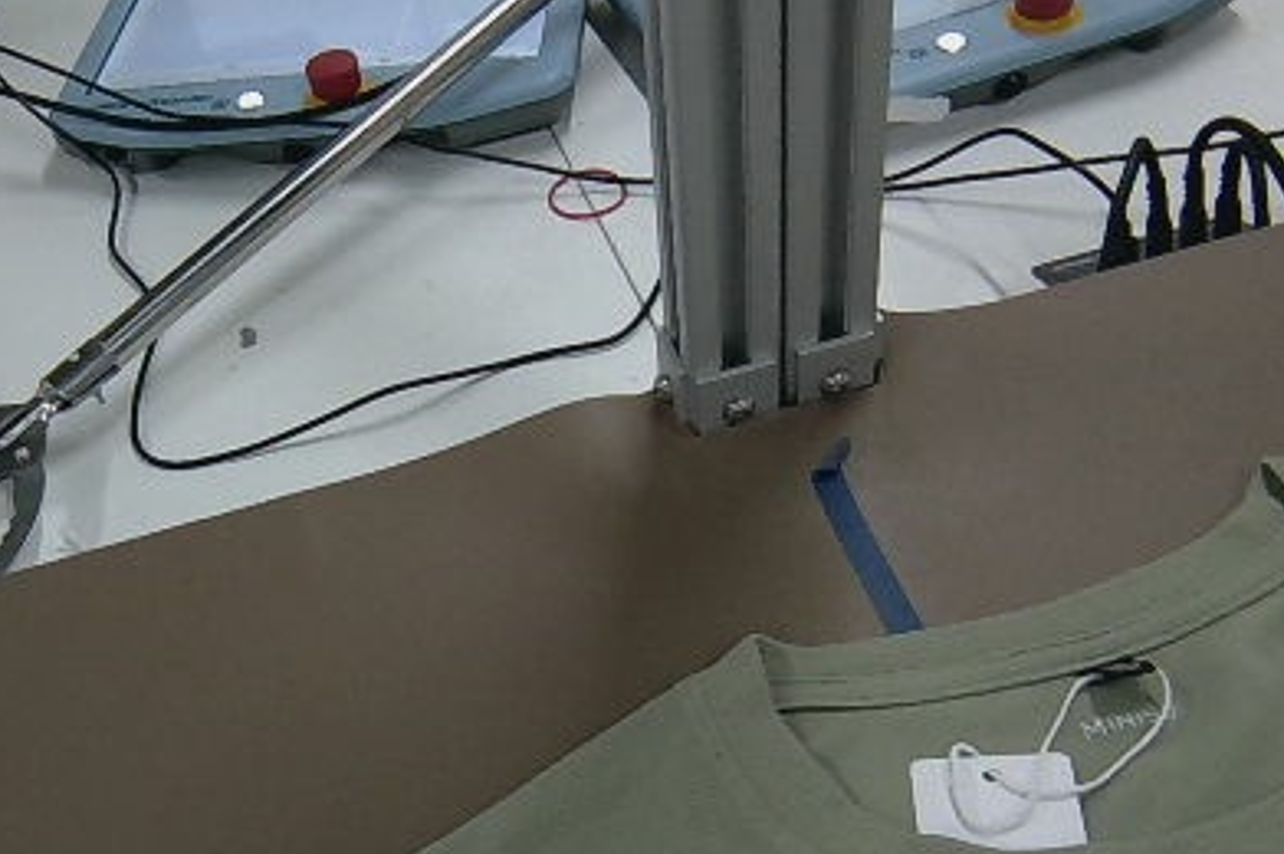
Q1. What length does the white tag at x=1026, y=826 have? No need to be exact.
A1. 0.04m.

